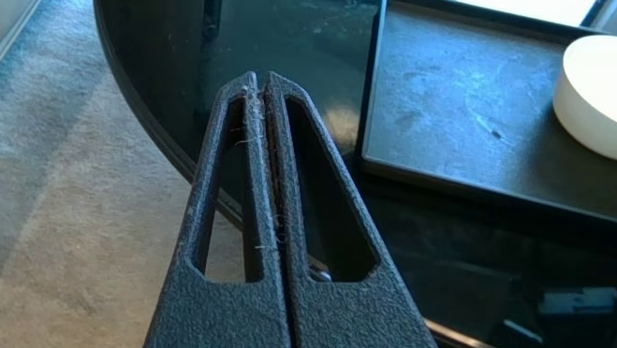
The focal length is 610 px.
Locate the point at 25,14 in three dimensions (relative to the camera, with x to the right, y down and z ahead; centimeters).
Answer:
(-49.1, -27.5, 98.2)

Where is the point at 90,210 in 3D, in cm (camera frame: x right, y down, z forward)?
(-34.5, 5.9, 92.7)

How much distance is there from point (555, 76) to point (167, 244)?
57.3cm

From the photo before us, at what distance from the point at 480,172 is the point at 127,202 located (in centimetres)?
60.7

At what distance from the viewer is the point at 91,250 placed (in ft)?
2.903

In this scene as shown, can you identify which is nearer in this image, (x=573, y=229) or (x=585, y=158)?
(x=573, y=229)

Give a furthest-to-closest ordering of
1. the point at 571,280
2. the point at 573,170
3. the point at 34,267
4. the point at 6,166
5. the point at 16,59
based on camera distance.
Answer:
the point at 16,59 > the point at 6,166 > the point at 34,267 > the point at 573,170 > the point at 571,280

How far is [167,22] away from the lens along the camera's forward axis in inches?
22.49

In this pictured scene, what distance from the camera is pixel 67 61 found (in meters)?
1.113

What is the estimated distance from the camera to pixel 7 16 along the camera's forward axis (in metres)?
0.908

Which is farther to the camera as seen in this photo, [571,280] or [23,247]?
[23,247]

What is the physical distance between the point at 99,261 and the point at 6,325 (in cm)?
15.5

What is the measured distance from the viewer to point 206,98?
51.5 cm

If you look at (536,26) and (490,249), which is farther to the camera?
(536,26)

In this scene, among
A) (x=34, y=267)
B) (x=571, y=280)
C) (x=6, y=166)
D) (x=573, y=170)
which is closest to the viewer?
(x=571, y=280)

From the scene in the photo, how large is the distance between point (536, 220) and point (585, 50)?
0.182 meters

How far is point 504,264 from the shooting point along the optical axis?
47.2 cm

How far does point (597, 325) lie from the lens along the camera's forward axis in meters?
0.457

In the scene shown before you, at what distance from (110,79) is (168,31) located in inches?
23.26

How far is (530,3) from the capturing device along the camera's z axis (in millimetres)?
707

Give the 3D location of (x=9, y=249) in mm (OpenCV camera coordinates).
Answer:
(-446, 114, 862)

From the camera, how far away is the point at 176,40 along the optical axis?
0.558 m

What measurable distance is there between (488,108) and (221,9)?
267mm
